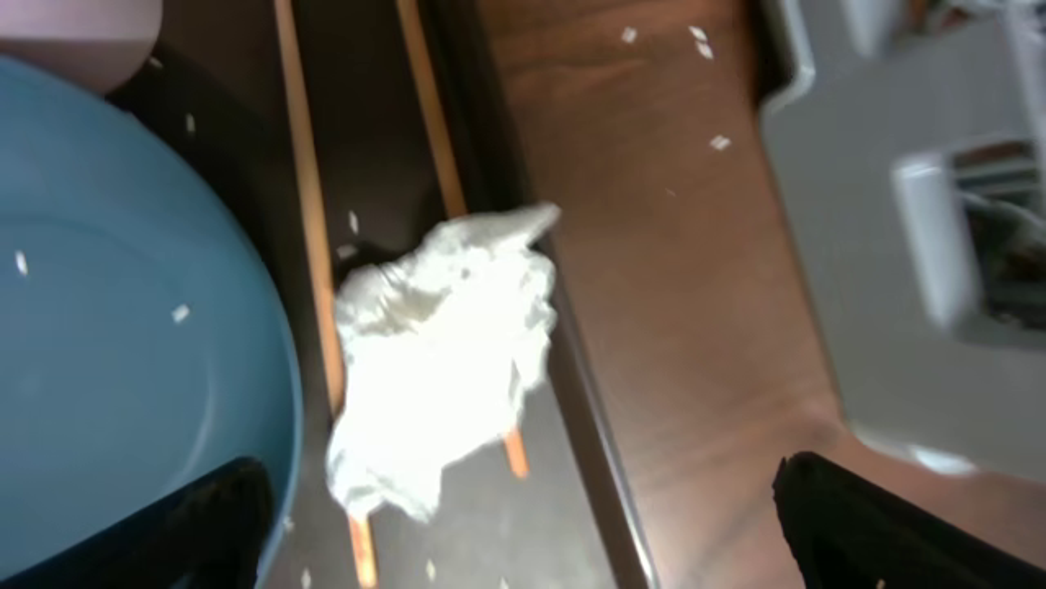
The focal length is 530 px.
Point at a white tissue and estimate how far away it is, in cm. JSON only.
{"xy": [445, 316], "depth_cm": 18.2}
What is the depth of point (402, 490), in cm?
18.7
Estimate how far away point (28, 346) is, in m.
0.182
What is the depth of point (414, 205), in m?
0.200
